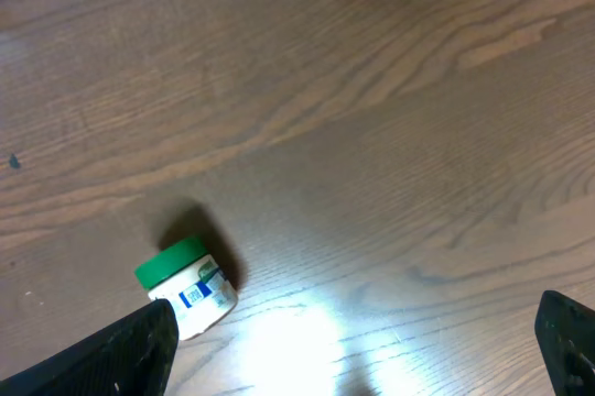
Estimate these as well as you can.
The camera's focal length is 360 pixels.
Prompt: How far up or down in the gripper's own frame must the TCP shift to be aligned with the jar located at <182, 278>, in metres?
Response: 0.130 down

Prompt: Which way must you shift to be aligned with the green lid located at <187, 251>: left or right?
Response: left

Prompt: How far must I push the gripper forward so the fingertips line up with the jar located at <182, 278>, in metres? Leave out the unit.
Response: 0.189

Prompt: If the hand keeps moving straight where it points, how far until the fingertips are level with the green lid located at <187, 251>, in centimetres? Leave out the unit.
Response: 21.6

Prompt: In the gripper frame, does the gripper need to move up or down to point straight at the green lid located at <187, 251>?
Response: down

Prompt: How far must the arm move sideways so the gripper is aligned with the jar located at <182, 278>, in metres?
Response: 0.152 left

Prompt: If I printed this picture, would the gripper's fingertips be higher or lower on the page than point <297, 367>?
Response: higher

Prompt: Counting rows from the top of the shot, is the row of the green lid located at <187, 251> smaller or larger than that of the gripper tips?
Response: smaller

